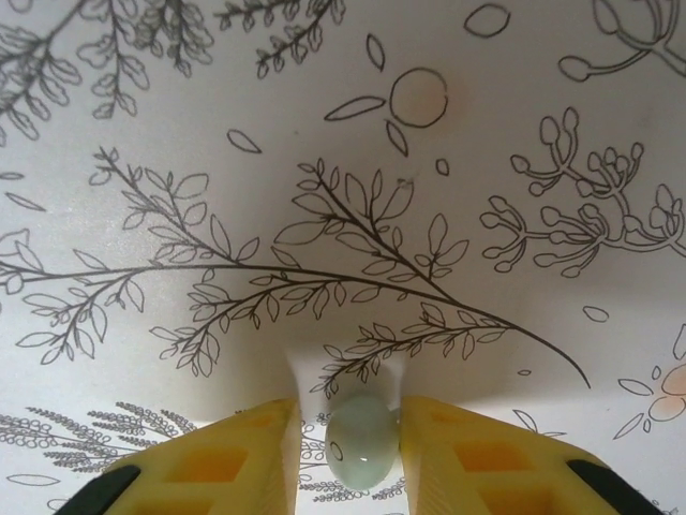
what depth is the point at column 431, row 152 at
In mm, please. 68 millimeters
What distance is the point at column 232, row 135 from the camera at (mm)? 65 millimeters
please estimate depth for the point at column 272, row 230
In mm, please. 73 millimeters
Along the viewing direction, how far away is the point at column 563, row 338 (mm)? 89 millimeters
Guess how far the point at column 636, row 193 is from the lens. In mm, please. 74 millimeters
